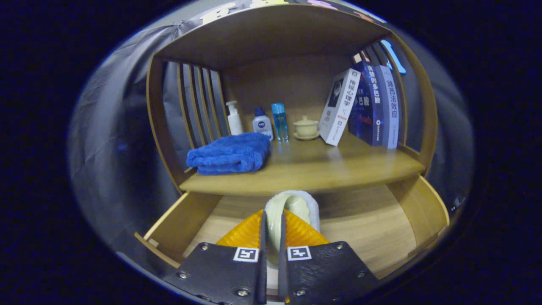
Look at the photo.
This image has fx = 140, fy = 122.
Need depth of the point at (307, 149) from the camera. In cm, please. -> The estimated depth of the point at (307, 149) from the camera is 36 centimetres.
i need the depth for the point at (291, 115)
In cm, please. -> Relative to the camera, the point at (291, 115) sits at a depth of 50 centimetres.
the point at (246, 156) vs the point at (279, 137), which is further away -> In this photo, of the point at (246, 156) and the point at (279, 137), the more distant one is the point at (279, 137).
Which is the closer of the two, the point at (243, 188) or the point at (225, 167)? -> The nearer to the camera, of the point at (243, 188) and the point at (225, 167), is the point at (243, 188).
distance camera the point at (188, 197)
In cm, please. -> Relative to the camera, the point at (188, 197) sits at a depth of 25 centimetres.
